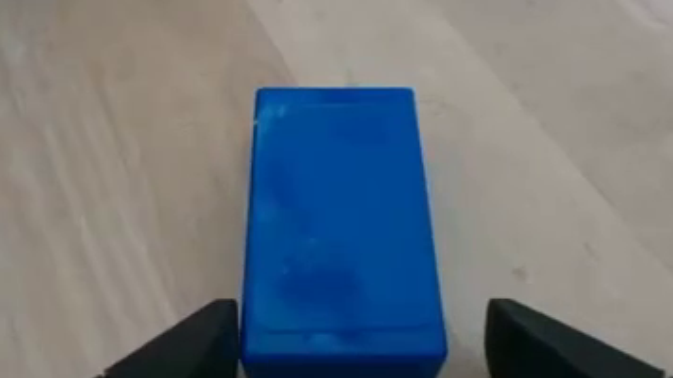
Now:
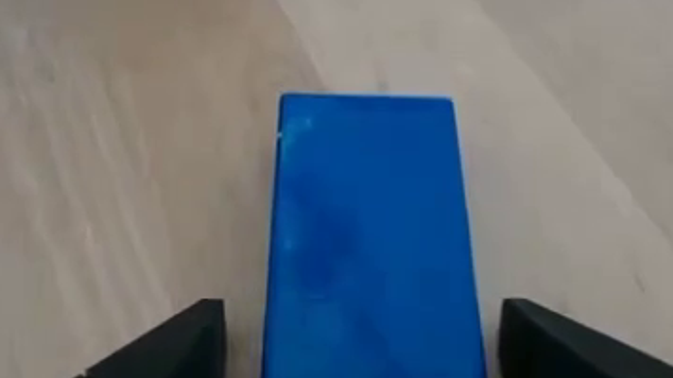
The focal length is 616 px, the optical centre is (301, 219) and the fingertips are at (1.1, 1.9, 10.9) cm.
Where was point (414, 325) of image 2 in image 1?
[379, 286]
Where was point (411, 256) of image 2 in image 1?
[375, 228]
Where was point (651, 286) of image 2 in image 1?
[604, 257]
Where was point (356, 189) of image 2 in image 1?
[325, 172]
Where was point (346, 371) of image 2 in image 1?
[318, 324]
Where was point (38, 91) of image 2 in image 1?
[35, 100]
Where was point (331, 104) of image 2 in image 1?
[302, 97]
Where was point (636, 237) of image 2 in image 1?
[588, 213]
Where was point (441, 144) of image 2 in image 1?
[402, 132]
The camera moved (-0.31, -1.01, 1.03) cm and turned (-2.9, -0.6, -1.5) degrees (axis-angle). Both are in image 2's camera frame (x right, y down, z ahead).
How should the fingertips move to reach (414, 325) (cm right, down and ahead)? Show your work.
In image 1: (379, 286)
Lens distortion: small
With the camera's turn undone = (379, 286) rotated by (2.9, 0.6, 1.5) degrees = (384, 257)
Disparity in y = 257 - 325 = -68 px
Pixels from centre = 257 - 219 = 38 px
Depth = (focal length × move down - pixels from centre × move ahead) / disparity = (616 × (-1.01) - 38 × 1.03) / (-68) = (-622.16 - 39.14) / (-68) = -661.3 / (-68) = 9.7 cm
Right of the camera = (x - centre x) × depth / focal length = (414 - 301) × 9.7 / 616 = 1.8 cm
Down from the camera = (y - centre y) × depth / focal length = (325 - 219) × 9.7 / 616 = 1.7 cm
Offset = (right, down, depth) - fingertips = (1.8, 1.7, 9.7) - (1.1, 1.9, 10.9) = (0.7, -0.2, -1.2) cm
Between the fingers? yes
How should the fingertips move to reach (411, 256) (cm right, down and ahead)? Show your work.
In image 1: (375, 228)
Lens distortion: small
With the camera's turn undone = (375, 228) rotated by (2.9, 0.6, 1.5) degrees = (382, 199)
Disparity in y = 199 - 256 = -57 px
Pixels from centre = 199 - 219 = -20 px
Depth = (focal length × move down - pixels from centre × move ahead) / disparity = (616 × (-1.01) - (-20) × 1.03) / (-57) = (-622.16 - (-20.6)) / (-57) = -601.56 / (-57) = 10.6 cm
Right of the camera = (x - centre x) × depth / focal length = (411 - 301) × 10.6 / 616 = 1.9 cm
Down from the camera = (y - centre y) × depth / focal length = (256 - 219) × 10.6 / 616 = 0.6 cm
Offset = (right, down, depth) - fingertips = (1.9, 0.6, 10.6) - (1.1, 1.9, 10.9) = (0.8, -1.3, -0.3) cm
Between the fingers? maybe
